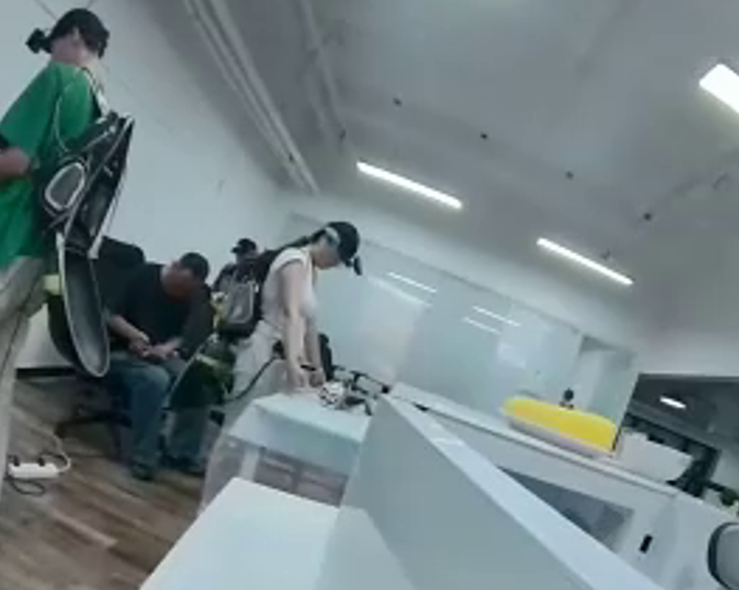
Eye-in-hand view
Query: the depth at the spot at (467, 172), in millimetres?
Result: Around 5622 mm.
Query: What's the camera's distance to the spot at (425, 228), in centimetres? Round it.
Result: Around 577 cm.
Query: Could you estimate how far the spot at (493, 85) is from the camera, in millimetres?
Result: Around 3918 mm.
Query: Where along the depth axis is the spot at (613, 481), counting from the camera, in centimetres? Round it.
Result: Around 37 cm.
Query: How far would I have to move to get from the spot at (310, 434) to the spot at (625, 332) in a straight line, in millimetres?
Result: Around 5097 mm.
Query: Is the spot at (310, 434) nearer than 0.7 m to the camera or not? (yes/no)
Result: No.
